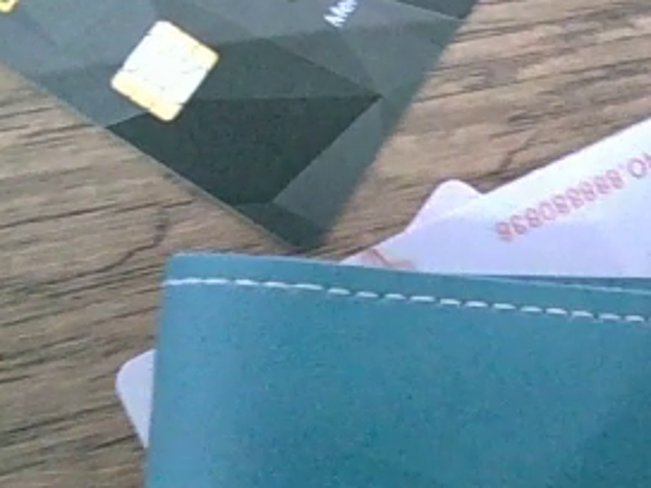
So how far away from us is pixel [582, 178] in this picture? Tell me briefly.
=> Pixel [582, 178] has a depth from the camera of 12.5 cm.
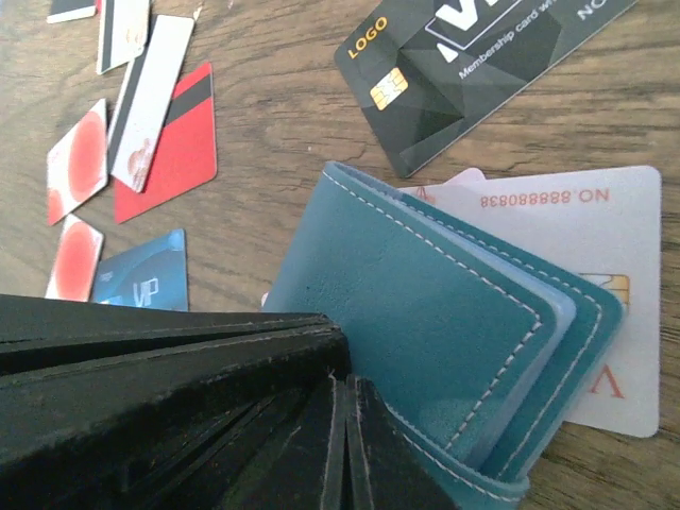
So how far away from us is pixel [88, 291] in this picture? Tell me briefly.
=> Pixel [88, 291] has a depth from the camera of 22.9 cm.
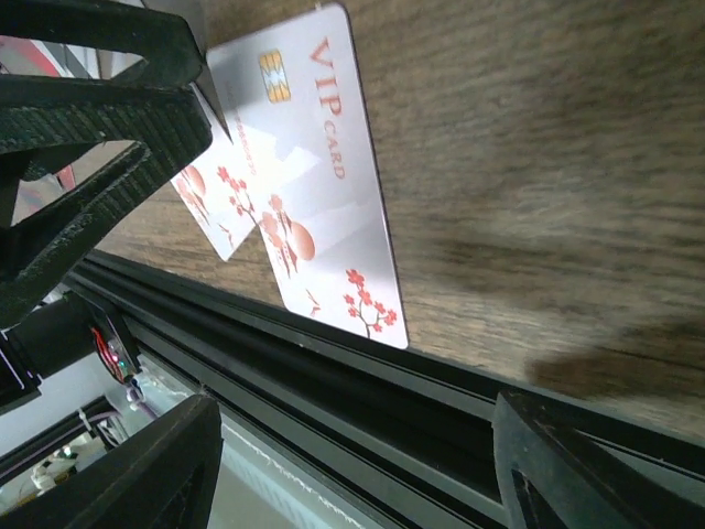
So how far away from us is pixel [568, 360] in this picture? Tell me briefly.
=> Pixel [568, 360] has a depth from the camera of 8.6 cm.
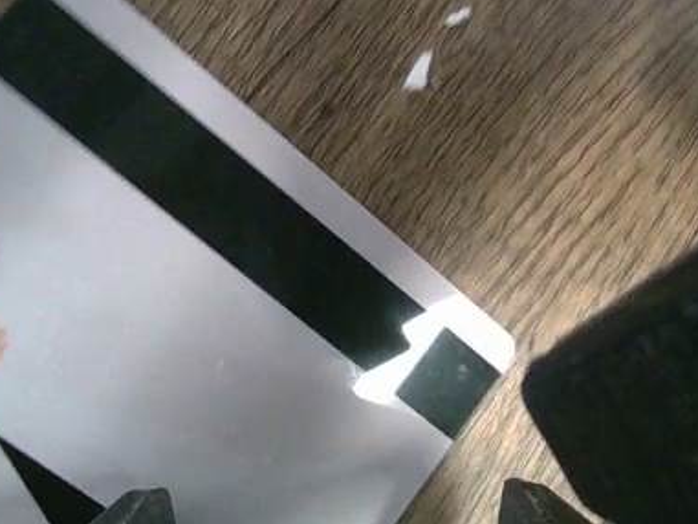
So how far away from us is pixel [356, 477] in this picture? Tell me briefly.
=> Pixel [356, 477] has a depth from the camera of 10.5 cm.
